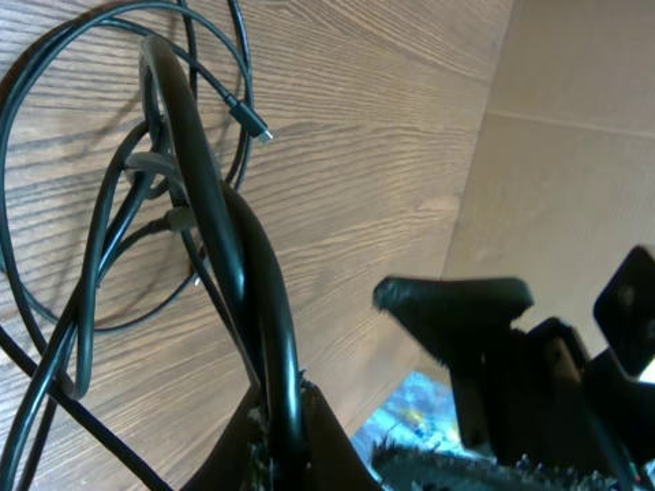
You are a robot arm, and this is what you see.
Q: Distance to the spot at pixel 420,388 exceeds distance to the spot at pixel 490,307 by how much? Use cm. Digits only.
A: 86.1
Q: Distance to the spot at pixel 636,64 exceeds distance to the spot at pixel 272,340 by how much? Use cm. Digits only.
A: 69.2
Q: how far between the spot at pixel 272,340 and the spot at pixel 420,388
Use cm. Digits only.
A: 111.2
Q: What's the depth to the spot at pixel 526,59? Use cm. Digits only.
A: 82.8
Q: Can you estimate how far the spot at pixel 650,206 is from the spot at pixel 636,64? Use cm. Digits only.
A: 23.3
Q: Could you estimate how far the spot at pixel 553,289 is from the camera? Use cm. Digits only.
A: 87.9
